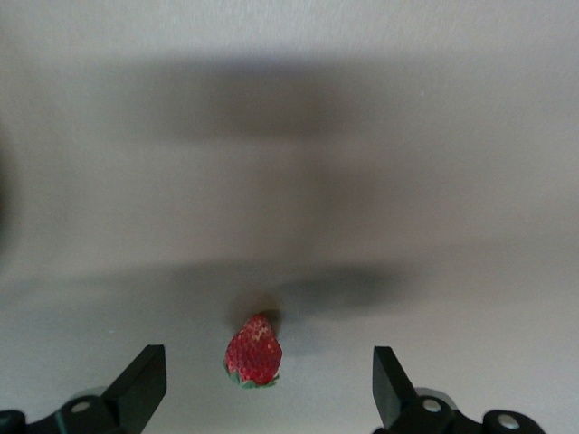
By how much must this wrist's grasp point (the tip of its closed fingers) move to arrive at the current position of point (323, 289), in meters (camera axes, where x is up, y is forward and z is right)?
(0.026, 0.023, 0.027)

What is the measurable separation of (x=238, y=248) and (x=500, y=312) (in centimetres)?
15.4

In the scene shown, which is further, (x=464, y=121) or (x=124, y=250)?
(x=124, y=250)

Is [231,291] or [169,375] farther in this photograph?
[169,375]

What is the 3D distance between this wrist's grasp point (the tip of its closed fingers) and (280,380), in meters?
0.06

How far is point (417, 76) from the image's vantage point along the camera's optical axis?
14.1cm

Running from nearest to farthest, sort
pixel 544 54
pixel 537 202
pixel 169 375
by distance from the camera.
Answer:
pixel 544 54 → pixel 537 202 → pixel 169 375

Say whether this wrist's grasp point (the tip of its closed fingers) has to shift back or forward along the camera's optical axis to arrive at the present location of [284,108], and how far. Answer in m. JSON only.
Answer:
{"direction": "back", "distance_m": 0.020}

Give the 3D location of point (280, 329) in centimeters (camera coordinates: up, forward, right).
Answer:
(-6.2, 19.9, -0.7)

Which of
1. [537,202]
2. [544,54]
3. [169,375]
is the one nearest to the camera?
[544,54]

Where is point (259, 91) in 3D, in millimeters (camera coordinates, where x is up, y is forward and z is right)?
(52, 141, -13)

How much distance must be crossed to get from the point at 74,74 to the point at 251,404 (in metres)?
0.21

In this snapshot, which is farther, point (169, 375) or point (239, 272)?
point (169, 375)

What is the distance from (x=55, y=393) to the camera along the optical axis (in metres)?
0.21

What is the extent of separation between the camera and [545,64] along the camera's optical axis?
0.14 metres

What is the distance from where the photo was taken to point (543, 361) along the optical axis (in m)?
0.22

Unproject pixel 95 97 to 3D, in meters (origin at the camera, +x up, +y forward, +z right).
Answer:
(0.049, 0.138, -0.078)

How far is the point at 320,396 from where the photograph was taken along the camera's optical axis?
225mm

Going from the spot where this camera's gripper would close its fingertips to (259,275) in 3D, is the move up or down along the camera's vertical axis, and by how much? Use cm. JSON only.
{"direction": "up", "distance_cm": 3.4}

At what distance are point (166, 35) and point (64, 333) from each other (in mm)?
165

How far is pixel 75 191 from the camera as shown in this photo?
0.15 metres

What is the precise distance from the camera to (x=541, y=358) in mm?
220

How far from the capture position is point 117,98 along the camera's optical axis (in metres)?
0.14

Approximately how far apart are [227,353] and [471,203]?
144 mm

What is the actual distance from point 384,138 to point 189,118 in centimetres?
8.3

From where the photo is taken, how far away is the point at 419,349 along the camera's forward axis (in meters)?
0.21

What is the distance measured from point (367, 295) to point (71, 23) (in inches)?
6.96
